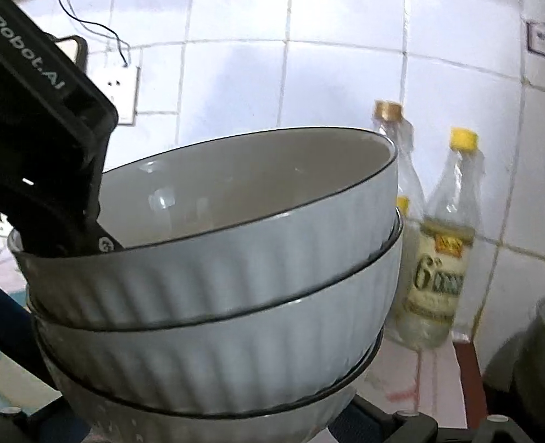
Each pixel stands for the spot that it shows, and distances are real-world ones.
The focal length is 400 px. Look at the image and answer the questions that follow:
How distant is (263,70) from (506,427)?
0.518m

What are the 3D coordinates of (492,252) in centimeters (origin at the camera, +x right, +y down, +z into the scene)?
(27.6, 2.5, 45.6)

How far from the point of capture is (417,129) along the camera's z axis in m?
0.471

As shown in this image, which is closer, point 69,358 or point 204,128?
point 69,358

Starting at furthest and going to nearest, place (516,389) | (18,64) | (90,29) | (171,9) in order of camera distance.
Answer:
(90,29) → (171,9) → (516,389) → (18,64)

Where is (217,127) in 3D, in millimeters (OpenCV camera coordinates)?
(-73, -132, 559)

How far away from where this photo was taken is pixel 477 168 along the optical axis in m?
0.452

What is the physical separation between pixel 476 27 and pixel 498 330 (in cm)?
38.0

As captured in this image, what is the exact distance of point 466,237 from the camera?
0.413m

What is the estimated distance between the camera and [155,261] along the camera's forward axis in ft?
0.215

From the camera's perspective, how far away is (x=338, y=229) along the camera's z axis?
7.3 cm

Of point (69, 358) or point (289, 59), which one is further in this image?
point (289, 59)

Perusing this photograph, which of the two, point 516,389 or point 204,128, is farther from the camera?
point 204,128

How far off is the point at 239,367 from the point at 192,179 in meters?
0.096

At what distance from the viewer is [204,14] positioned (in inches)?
21.18

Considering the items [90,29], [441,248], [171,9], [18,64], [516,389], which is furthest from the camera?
[90,29]

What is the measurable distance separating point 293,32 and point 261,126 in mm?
139

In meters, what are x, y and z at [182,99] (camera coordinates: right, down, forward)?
(-0.124, -0.182, 0.569)

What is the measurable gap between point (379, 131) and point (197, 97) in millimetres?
261

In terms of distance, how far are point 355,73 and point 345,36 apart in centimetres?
5.1

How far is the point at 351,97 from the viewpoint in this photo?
1.617ft

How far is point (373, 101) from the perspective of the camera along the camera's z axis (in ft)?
1.592

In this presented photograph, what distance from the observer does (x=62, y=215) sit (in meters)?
0.084
